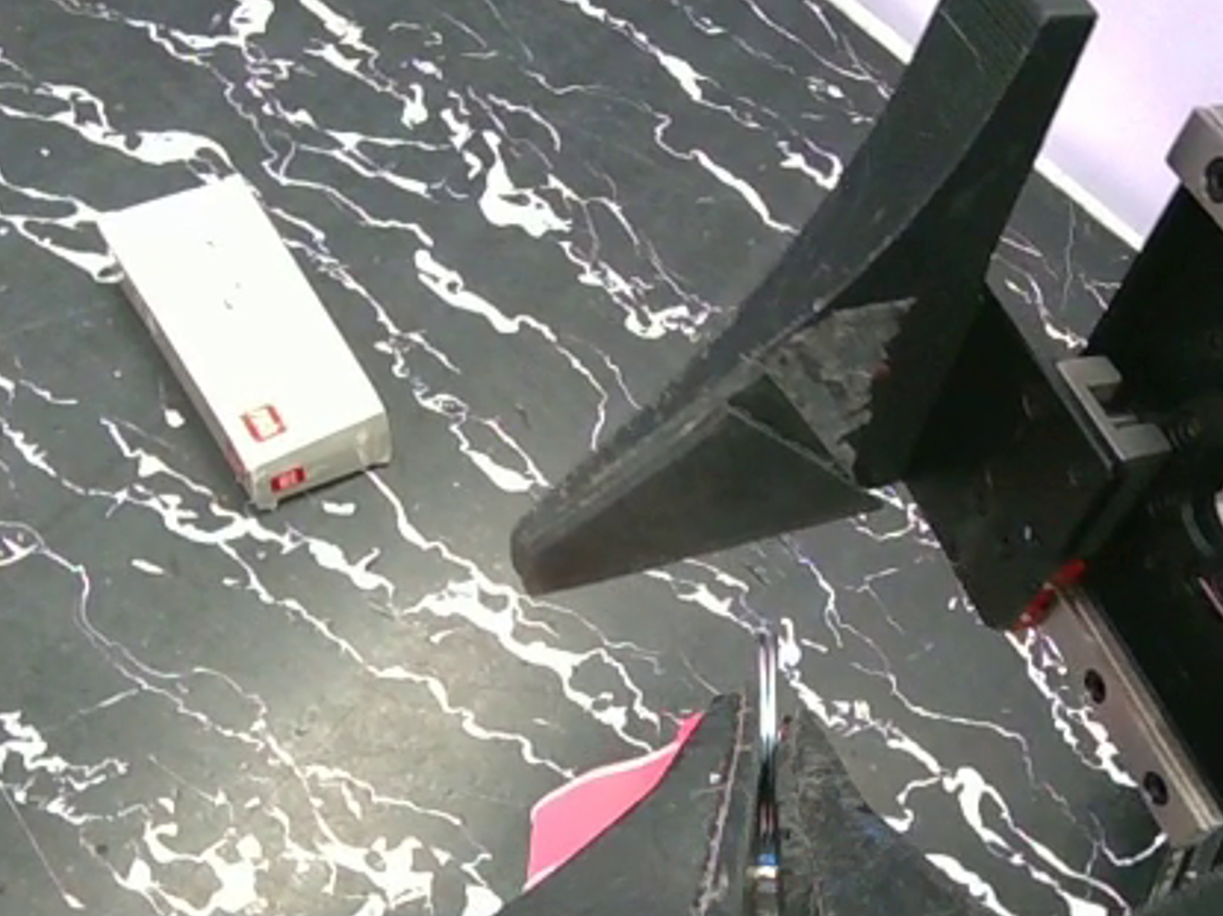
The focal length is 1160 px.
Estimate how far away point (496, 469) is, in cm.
47.0
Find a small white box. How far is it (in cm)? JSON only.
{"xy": [243, 328], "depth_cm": 41.6}
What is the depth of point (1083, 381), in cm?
18.3
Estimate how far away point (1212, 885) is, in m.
0.13
